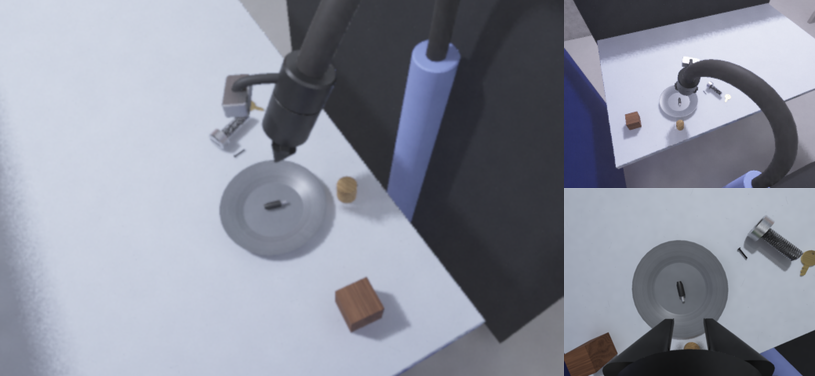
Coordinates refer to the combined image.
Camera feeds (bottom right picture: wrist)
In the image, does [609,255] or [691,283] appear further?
[609,255]

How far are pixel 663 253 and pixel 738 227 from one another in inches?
5.86

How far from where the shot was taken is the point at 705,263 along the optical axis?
0.684 ft

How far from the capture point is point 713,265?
0.20m

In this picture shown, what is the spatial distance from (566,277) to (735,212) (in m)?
0.39

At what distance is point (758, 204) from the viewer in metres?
0.21

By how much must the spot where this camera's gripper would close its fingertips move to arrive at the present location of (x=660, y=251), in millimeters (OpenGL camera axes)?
(-55, 92, -112)

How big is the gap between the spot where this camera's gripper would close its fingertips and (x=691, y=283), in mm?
124

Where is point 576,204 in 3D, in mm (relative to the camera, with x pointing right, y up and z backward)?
(-248, 171, -249)

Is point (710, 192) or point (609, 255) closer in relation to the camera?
point (710, 192)

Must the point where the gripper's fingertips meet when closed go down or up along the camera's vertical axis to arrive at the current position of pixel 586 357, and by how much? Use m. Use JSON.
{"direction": "down", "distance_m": 0.098}

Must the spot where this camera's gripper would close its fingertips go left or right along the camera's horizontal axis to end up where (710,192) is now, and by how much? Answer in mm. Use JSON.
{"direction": "right", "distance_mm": 40}

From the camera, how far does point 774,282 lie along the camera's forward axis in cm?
20.8

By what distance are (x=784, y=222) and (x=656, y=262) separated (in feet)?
0.80

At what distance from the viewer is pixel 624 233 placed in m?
0.24

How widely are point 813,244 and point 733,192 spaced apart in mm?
169

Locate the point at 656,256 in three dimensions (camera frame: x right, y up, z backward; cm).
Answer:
(-6.3, 4.9, -21.7)

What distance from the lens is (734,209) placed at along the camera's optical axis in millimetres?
212

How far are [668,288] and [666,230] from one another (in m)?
0.12

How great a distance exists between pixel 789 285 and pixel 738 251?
0.11 m

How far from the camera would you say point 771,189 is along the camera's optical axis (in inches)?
7.99

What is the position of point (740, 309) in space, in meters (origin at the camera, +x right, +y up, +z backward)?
(0.098, -0.052, -0.217)

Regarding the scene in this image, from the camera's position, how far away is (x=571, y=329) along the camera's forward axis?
262 millimetres

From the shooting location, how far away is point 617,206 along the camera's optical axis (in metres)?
0.24
